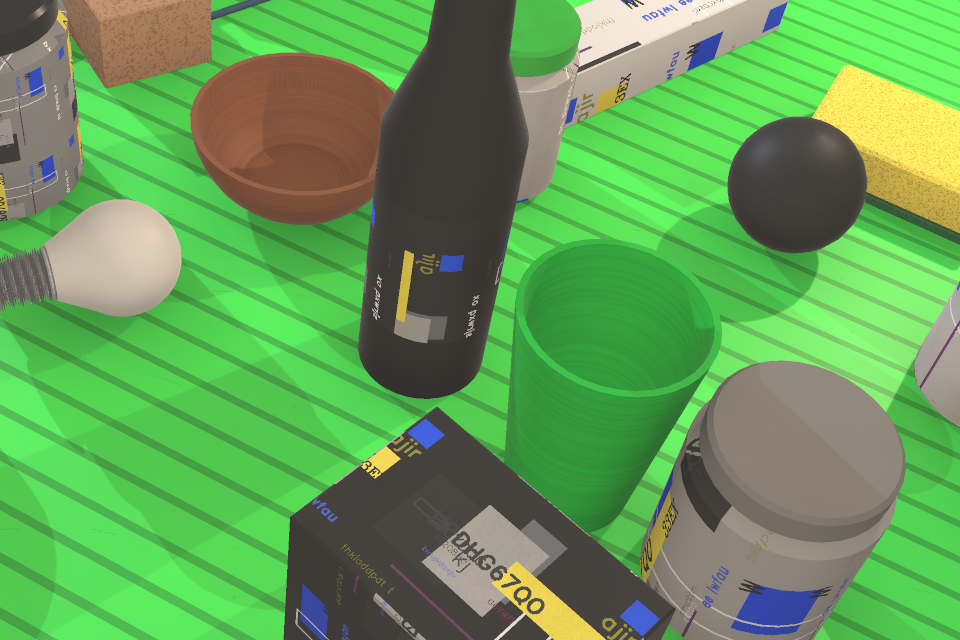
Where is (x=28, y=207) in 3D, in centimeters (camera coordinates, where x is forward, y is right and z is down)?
(65.6, -21.9, -5.5)

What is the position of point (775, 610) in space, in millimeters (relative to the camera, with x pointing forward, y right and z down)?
(520, 114, 112)

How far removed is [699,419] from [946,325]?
18.2 centimetres

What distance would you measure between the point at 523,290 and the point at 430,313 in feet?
0.228

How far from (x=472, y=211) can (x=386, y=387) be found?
123mm

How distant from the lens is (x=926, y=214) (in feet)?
2.443

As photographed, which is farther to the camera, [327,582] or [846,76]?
[846,76]

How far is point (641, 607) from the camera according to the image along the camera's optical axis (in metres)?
0.383

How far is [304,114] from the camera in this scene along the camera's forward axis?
722 millimetres

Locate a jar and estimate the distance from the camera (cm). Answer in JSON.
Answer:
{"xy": [772, 504], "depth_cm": 48.3}

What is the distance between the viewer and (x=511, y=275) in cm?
68.6

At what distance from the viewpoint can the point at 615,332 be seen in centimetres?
57.8

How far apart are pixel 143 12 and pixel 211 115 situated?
0.076 meters

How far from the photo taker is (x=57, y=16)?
0.619 meters

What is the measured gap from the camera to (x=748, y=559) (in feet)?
1.644

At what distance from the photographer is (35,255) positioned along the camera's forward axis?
1.987 ft

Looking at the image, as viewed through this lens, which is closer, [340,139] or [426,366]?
[426,366]

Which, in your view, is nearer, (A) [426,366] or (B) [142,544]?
(B) [142,544]

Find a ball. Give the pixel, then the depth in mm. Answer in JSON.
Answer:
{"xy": [797, 184], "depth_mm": 673}
